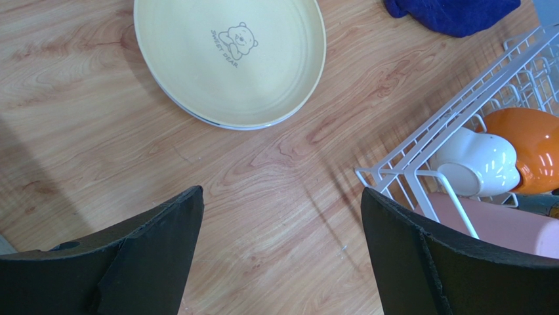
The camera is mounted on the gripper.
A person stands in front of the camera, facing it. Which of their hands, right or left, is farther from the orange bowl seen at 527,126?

right

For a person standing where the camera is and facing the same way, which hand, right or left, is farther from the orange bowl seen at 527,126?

left

